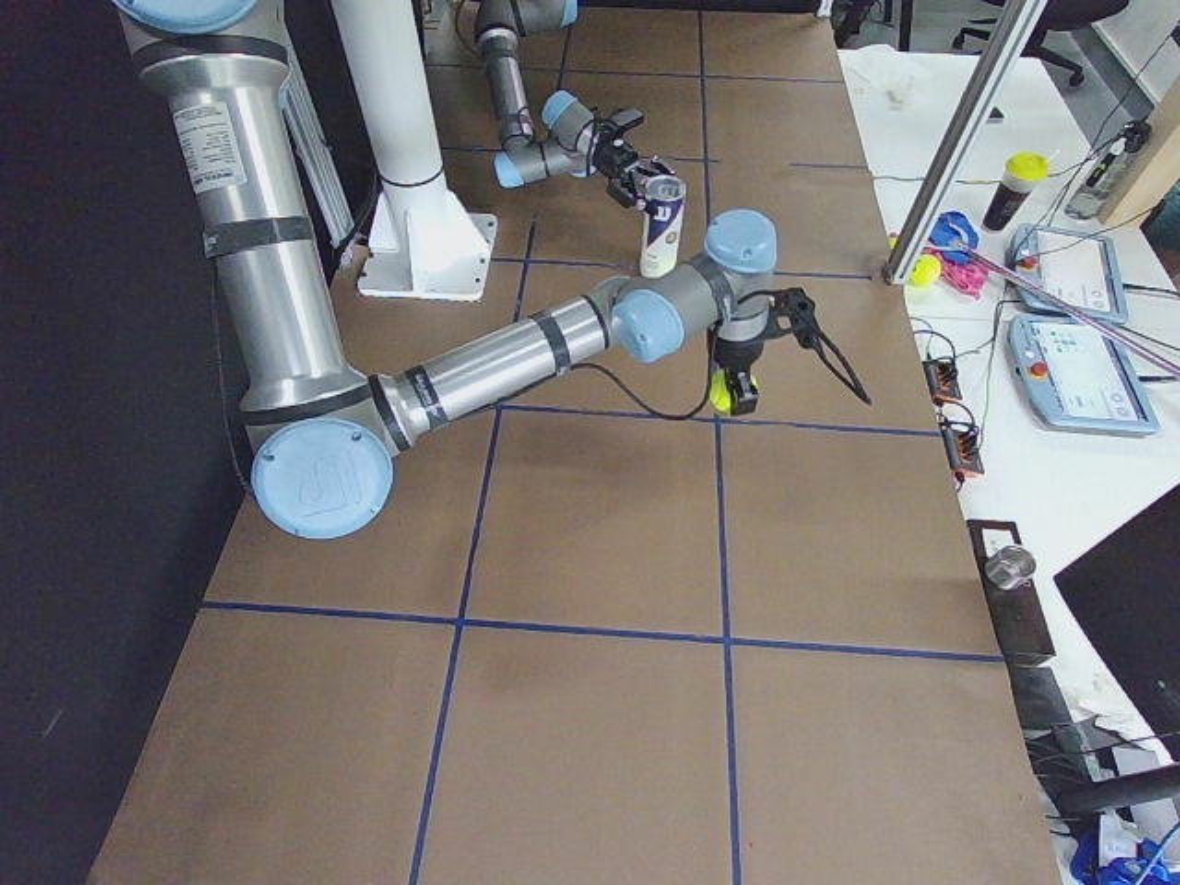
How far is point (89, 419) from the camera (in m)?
0.88
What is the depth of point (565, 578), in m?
1.06
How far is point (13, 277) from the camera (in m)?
0.74
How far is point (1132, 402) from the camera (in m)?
1.36
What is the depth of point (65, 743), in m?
0.91
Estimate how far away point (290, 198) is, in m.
0.58
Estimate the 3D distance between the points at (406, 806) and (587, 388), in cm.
73.3
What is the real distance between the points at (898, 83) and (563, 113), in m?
1.30
